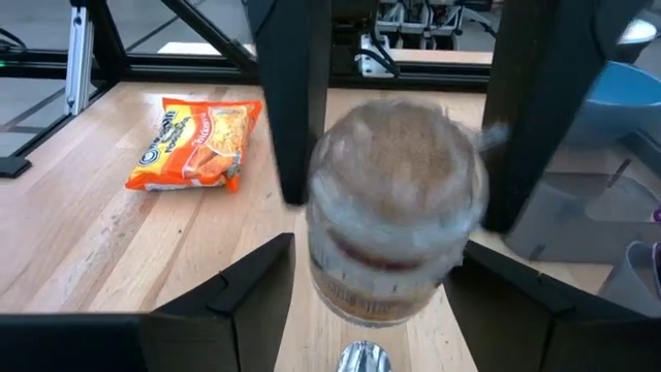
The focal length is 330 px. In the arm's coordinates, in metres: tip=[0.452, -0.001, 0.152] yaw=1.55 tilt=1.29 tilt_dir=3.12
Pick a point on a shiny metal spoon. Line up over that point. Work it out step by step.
Shiny metal spoon: at (364, 358)
Spot straight below the gripper: below the image
Error right in the image ~ 0.009 m
Error up in the image ~ 0.022 m
Image right, in the arm's axes = (cos(yaw), sin(yaw)) = (cos(1.55), sin(1.55)) = (0.021, 1.000)
Image up, in the arm's axes = (-sin(yaw), cos(yaw)) = (-1.000, 0.021)
Move = error right * image right + error up * image up = 0.009 * (0.021, 1.000) + 0.022 * (-1.000, 0.021) = (-0.022, 0.009) m
New position = tip + move = (0.452, -0.001) + (-0.022, 0.009) = (0.430, 0.008) m
Length of the move = sqrt((-0.022)**2 + 0.009**2) = 0.024 m
Lined up before the move (within 0.02 m)? 0.024 >= 0.02, so no
